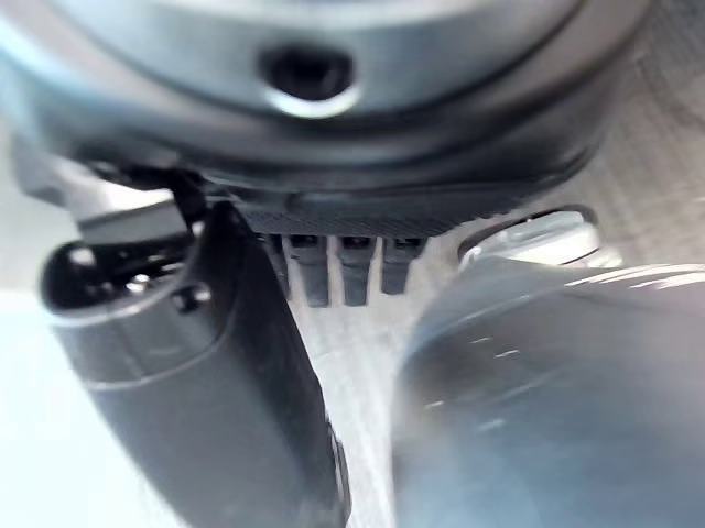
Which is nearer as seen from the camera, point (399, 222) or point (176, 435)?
point (176, 435)

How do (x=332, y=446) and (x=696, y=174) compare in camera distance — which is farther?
(x=696, y=174)

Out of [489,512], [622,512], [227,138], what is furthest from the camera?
[489,512]

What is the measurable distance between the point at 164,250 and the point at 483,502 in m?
0.144

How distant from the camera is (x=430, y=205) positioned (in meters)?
0.068

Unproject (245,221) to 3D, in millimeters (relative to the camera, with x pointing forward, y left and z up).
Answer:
(63, 20, 10)

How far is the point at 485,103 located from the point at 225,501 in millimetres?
83

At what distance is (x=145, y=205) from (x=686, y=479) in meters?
0.167

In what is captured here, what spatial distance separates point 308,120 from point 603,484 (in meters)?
0.147

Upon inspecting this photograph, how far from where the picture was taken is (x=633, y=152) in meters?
0.507

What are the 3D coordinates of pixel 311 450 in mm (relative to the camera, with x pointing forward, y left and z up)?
(72, 9, -38)

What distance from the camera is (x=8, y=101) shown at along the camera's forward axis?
4.2 cm

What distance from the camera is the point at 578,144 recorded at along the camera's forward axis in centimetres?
6.0

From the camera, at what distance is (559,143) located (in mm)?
56

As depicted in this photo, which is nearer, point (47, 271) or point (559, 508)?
point (47, 271)

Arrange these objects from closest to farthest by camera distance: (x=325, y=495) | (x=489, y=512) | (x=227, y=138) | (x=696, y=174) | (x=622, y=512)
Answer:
(x=227, y=138)
(x=325, y=495)
(x=622, y=512)
(x=489, y=512)
(x=696, y=174)

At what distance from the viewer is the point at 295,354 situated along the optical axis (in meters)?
0.071

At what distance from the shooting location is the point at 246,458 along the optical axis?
0.061m

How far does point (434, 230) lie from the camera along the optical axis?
8.4 centimetres

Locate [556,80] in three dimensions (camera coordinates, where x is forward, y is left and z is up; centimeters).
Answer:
(4.5, -2.8, 2.6)

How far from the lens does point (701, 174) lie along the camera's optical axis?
18.91 inches

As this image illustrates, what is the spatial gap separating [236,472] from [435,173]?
65mm
